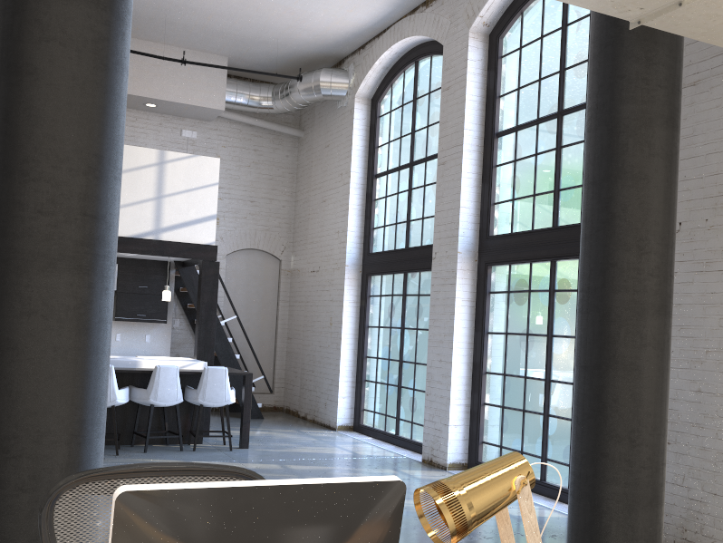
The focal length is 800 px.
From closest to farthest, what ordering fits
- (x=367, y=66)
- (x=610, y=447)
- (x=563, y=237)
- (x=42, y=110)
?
1. (x=42, y=110)
2. (x=610, y=447)
3. (x=563, y=237)
4. (x=367, y=66)

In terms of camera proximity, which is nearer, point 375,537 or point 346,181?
point 375,537

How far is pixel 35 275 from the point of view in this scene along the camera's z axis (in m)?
3.08

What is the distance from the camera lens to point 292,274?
43.8 ft

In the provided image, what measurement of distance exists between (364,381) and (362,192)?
8.77 feet

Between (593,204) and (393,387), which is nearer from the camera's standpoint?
(593,204)

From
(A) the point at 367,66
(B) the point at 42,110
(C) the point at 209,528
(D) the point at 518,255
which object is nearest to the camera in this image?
(C) the point at 209,528

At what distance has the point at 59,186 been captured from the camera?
312cm

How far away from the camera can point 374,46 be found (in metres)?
11.0

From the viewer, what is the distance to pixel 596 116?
15.0 ft

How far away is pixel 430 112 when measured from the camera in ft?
33.1

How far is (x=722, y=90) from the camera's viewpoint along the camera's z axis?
5554 millimetres

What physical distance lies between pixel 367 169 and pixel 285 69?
2417 millimetres

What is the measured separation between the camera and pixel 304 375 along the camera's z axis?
12.5 metres

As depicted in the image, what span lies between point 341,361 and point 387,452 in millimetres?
2097

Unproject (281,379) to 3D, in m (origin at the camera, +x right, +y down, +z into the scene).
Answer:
(-1.33, 1.79, 13.29)

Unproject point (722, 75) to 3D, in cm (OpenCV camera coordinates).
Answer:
(250, -136, 557)

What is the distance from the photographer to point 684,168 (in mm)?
5805

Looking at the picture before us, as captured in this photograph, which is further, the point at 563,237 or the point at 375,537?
the point at 563,237

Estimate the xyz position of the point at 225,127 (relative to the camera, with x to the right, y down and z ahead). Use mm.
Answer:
(-2189, -2312, 13079)

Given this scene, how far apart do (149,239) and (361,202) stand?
3123 millimetres

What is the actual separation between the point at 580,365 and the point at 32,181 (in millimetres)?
3004

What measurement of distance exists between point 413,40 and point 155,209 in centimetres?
384
